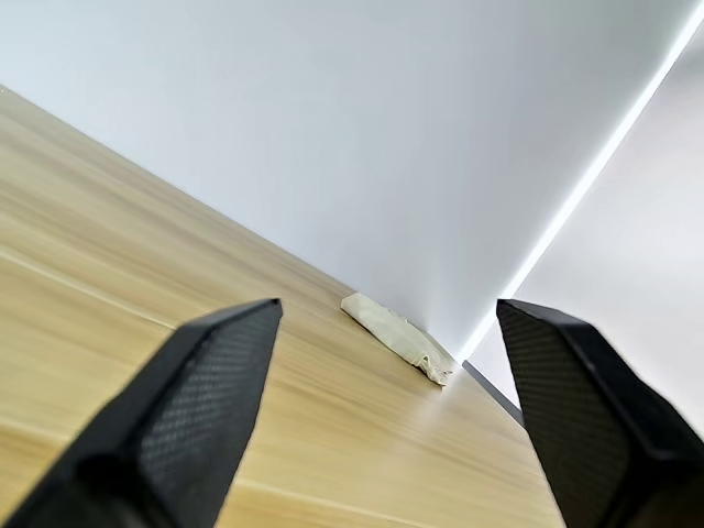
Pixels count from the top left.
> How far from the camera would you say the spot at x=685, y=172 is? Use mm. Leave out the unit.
719
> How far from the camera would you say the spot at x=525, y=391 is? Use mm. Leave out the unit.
83
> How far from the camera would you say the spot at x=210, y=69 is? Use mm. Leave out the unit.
539
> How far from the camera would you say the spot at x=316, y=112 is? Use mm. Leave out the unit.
602
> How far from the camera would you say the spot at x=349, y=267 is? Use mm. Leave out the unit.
739
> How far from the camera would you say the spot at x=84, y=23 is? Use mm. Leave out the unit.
474
